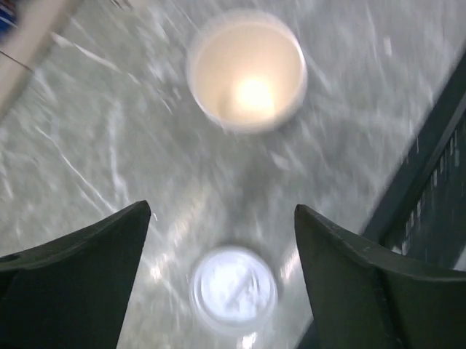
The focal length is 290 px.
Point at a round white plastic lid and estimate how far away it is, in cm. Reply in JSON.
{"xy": [234, 286], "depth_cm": 31.2}
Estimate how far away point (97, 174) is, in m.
0.33
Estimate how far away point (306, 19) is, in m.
0.33
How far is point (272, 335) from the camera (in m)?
0.31
